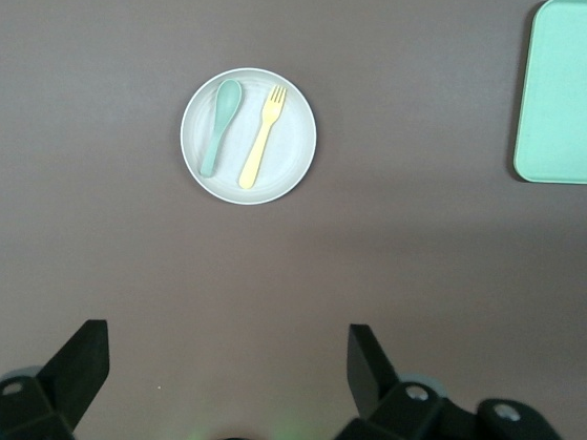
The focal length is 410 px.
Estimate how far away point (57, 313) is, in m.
0.67
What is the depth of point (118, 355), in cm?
68.1
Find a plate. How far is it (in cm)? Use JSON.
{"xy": [291, 142], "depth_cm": 61.8}
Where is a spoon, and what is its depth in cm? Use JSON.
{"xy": [228, 95], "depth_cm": 59.6}
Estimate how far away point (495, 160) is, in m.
0.62
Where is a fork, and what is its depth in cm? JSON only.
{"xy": [275, 100], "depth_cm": 60.4}
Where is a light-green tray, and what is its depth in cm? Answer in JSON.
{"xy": [550, 149], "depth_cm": 60.7}
